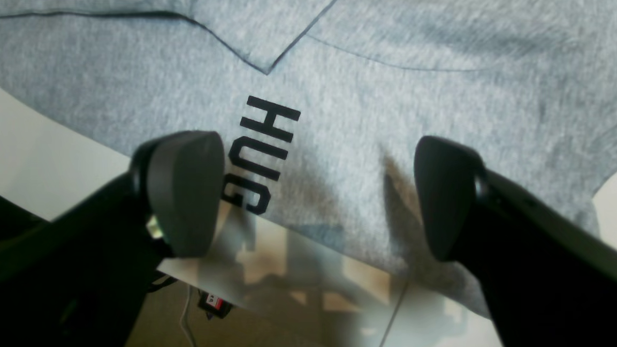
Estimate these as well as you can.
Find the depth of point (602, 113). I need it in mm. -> 157
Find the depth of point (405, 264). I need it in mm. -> 178
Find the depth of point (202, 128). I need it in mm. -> 197
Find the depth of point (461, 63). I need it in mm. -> 168
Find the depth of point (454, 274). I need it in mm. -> 172
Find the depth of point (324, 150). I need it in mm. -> 184
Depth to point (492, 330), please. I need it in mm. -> 174
